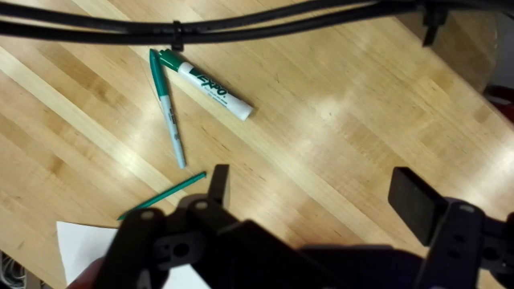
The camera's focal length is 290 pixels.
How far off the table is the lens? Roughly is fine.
Roughly 0.34 m
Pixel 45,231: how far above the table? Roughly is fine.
Roughly 0.00 m
